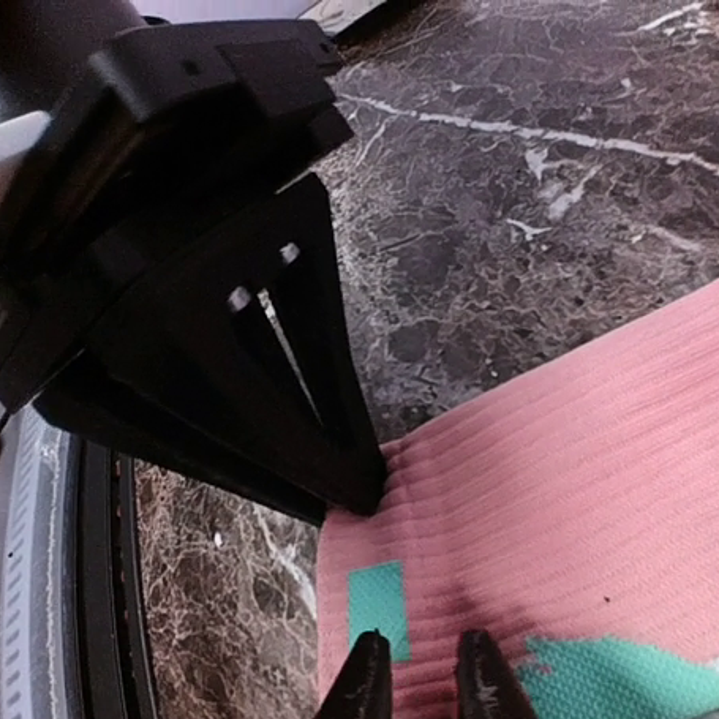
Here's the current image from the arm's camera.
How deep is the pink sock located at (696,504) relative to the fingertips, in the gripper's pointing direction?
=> 1.1 cm.
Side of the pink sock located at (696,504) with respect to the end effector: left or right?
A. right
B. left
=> A
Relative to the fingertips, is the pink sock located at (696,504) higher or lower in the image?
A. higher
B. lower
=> A
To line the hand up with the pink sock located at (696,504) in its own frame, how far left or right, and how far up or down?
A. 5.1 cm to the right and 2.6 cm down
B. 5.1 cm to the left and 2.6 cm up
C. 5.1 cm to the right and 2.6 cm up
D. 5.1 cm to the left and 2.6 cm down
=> C
